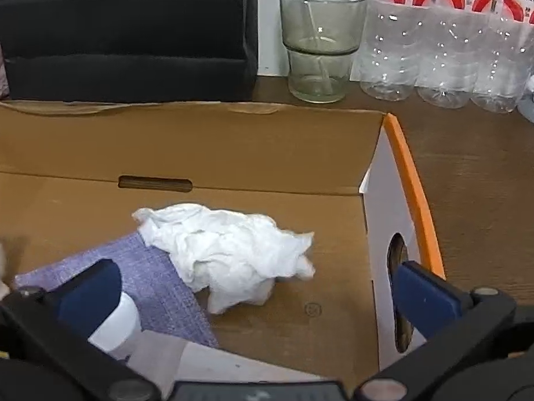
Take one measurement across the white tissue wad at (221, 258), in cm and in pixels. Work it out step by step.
True span ≈ 6.0 cm
Edges: (212, 313), (229, 211)
Span in the image = √((229 − 212)² + (313 − 211)²) = 103 px
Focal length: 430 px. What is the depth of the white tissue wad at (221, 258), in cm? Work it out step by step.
Distance from the camera = focal length × true span ÷ span in the image = 430 × 6.0 ÷ 103 = 25.0 cm
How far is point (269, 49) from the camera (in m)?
0.474
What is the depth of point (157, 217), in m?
0.250
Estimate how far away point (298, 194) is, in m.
0.316
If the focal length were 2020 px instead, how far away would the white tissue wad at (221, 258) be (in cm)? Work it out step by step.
Distance from the camera = focal length × true span ÷ span in the image = 2020 × 6.0 ÷ 103 = 117.7 cm
